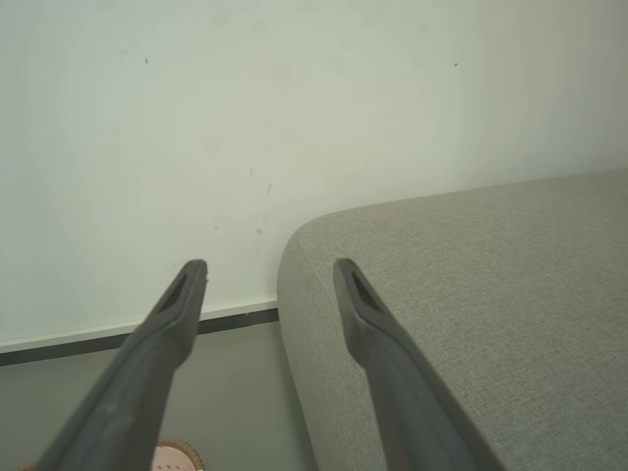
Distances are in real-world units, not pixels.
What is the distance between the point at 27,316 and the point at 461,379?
85.3cm

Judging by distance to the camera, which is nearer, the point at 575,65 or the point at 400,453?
the point at 400,453

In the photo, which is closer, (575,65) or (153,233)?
(153,233)

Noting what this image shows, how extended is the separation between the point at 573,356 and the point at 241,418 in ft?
1.74

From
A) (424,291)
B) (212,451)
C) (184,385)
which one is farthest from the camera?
(184,385)

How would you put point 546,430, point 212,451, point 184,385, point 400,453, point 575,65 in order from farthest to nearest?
1. point 575,65
2. point 184,385
3. point 212,451
4. point 546,430
5. point 400,453

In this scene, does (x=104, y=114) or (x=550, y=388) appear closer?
(x=550, y=388)

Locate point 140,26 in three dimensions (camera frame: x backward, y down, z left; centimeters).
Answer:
(-50.4, -33.7, 27.8)

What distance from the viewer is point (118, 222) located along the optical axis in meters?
0.61

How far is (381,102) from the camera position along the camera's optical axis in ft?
2.15

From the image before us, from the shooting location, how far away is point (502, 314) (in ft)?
0.97

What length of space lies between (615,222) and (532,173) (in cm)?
42.5

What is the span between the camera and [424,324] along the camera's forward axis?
299 millimetres

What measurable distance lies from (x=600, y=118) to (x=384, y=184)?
1.754 ft

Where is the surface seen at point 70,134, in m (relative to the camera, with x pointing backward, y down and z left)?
(-0.533, -0.182, 0.432)

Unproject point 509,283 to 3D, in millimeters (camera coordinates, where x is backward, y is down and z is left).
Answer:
(-331, 48, -193)

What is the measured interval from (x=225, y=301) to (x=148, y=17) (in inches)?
22.17

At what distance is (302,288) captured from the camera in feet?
1.43

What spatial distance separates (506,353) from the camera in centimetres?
26.1

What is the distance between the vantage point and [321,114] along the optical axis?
0.63m

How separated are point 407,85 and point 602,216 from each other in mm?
391

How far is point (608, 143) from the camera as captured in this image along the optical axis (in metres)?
0.82

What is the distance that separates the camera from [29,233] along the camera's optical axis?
1.882ft
